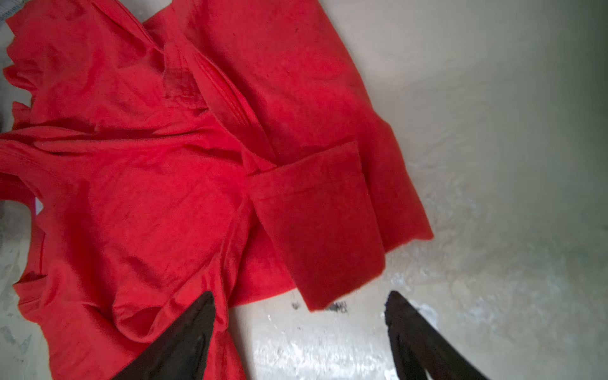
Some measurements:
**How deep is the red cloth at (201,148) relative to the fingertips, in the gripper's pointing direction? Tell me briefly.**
About 0.131 meters along the axis.

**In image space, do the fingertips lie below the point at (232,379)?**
No.

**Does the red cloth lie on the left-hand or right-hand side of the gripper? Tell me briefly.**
Left, judging by the image.

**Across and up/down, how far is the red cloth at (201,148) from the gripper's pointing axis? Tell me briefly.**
Shift 0.089 meters left and 0.030 meters up.

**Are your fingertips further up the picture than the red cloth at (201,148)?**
No.

